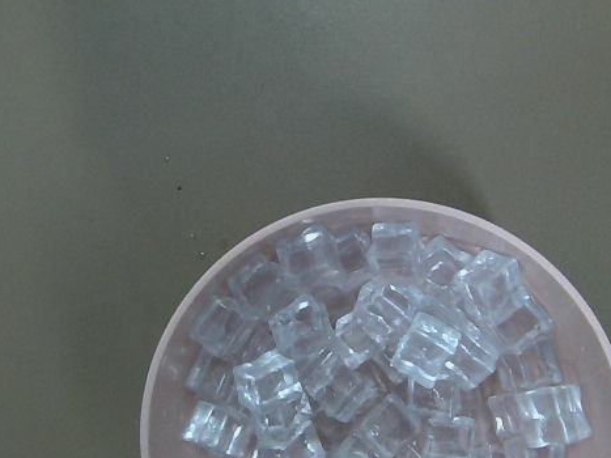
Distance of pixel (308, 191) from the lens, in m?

0.340

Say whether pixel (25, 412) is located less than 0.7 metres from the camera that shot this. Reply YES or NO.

YES.

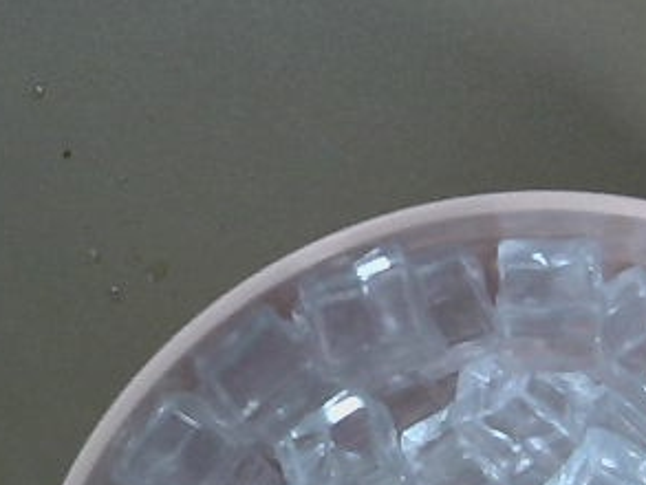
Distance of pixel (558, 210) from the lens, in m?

0.190

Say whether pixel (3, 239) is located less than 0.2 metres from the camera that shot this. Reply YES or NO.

NO.

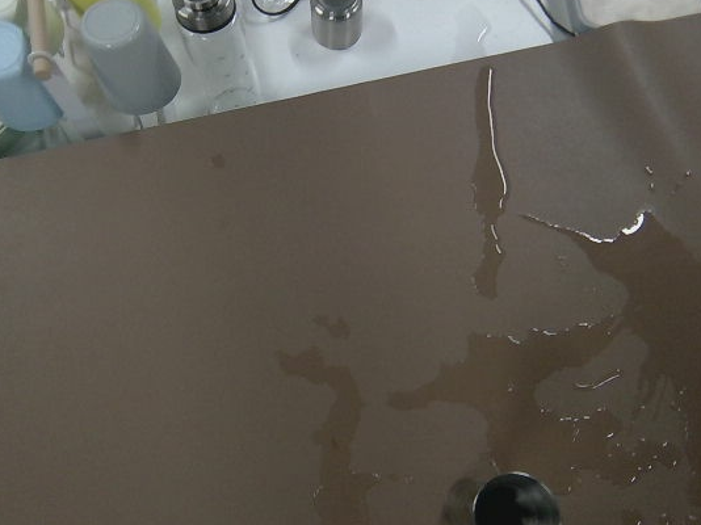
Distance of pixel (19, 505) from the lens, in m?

0.433

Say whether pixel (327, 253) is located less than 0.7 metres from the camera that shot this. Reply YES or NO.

YES.

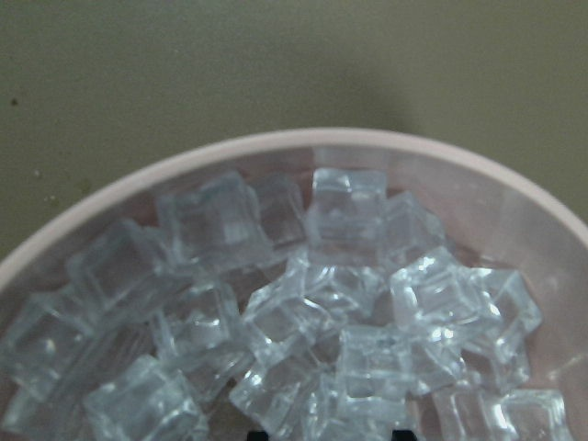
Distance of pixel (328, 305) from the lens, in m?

0.140

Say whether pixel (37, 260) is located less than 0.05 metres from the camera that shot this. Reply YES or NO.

NO.

